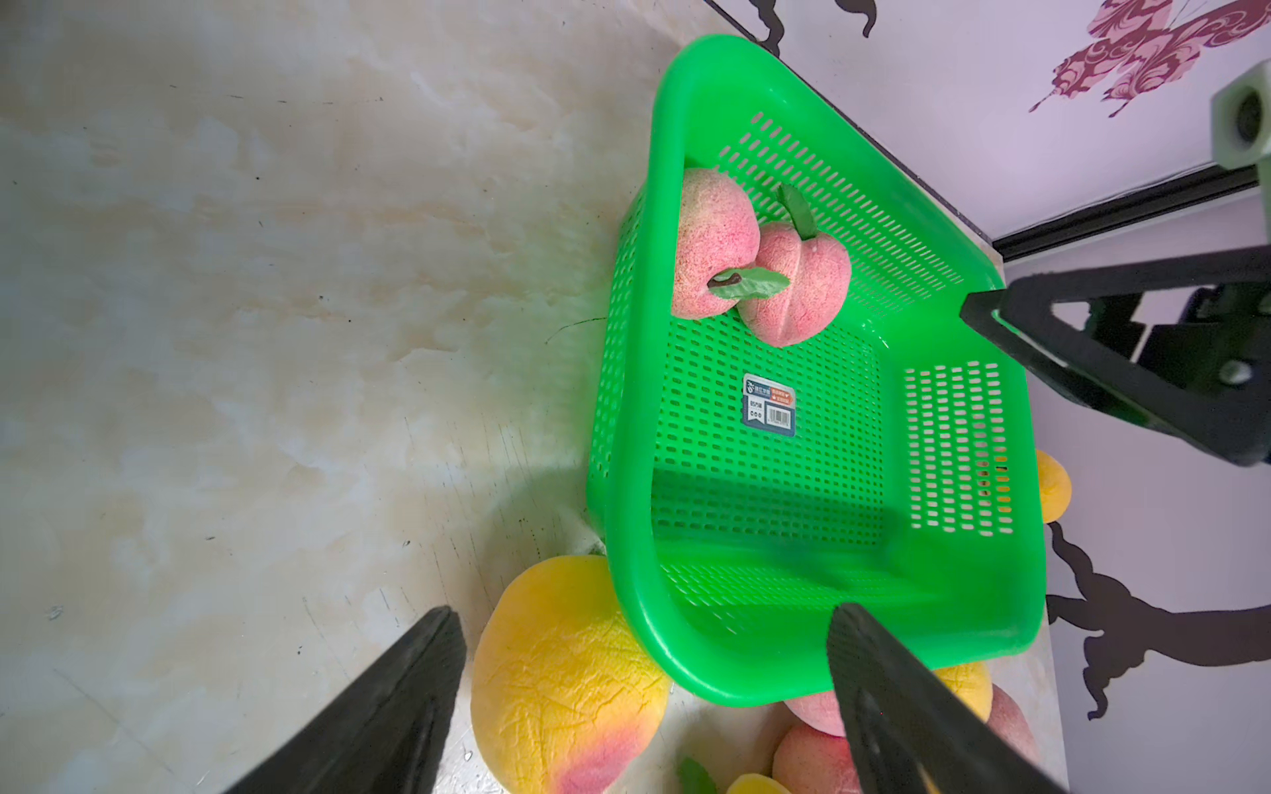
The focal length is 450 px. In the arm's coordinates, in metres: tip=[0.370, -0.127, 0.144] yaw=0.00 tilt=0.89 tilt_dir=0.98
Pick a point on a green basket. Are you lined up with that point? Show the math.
Green basket: at (756, 527)
Where the gripper would land if lowered straight down: (475, 561)
Error right in the image ≈ 0.179 m
Error up in the image ≈ 0.007 m
Image right, in the arm's axes = (cos(yaw), sin(yaw)) = (cos(0.00), sin(0.00)) = (1.000, 0.000)
Image up, in the arm's axes = (-sin(yaw), cos(yaw)) = (0.000, 1.000)
Move = error right · image right + error up · image up = 0.179 · (1.000, 0.000) + 0.007 · (0.000, 1.000) = (0.179, 0.007) m
New position = tip + move = (0.370, -0.127) + (0.179, 0.007) = (0.549, -0.120) m
Length of the move = √(0.179² + 0.007²) = 0.179 m
Lined up (within 0.02 m)? 0.179 ≥ 0.02, so no
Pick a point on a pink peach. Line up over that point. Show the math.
Pink peach: at (717, 213)
Where the gripper would land if lowered straight down: (475, 561)
Error right in the image ≈ 0.081 m
Error up in the image ≈ 0.152 m
Image right, in the arm's axes = (cos(yaw), sin(yaw)) = (cos(0.00), sin(0.00)) = (1.000, 0.000)
Image up, in the arm's axes = (-sin(yaw), cos(yaw)) = (0.000, 1.000)
Move = error right · image right + error up · image up = 0.081 · (1.000, 0.000) + 0.152 · (0.000, 1.000) = (0.081, 0.152) m
New position = tip + move = (0.370, -0.127) + (0.081, 0.152) = (0.451, 0.025) m
Length of the move = √(0.081² + 0.152²) = 0.172 m
Lined up already (within 0.02 m)? 0.172 ≥ 0.02, so no
